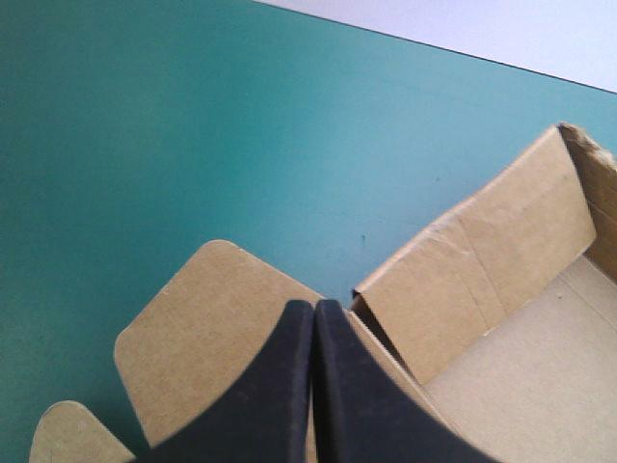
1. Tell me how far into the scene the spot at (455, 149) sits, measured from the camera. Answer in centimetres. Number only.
43.7
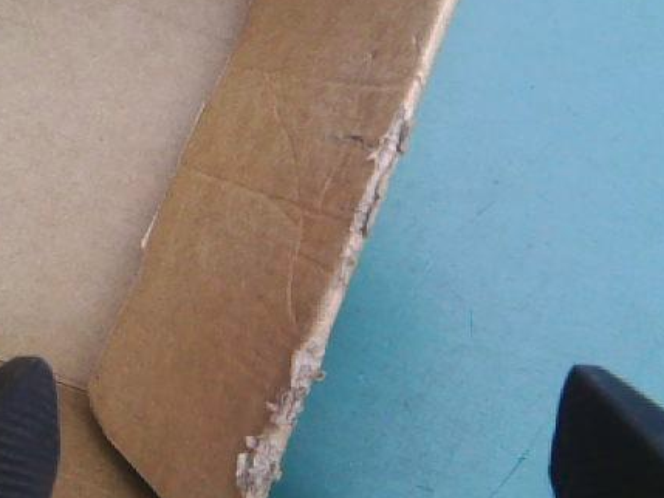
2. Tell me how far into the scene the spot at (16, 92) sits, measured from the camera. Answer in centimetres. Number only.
28.6
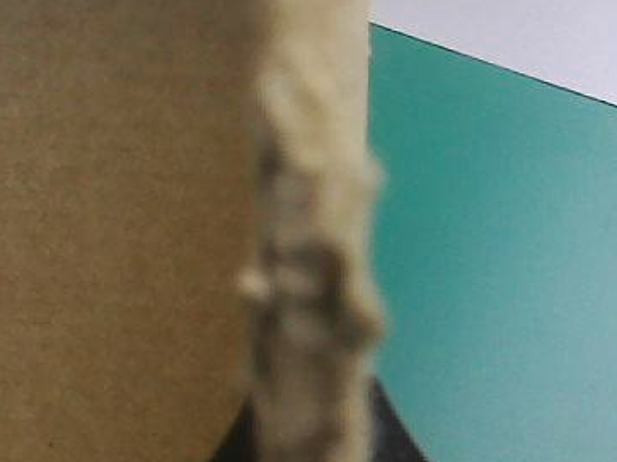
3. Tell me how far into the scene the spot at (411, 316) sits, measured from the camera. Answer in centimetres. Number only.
52.7
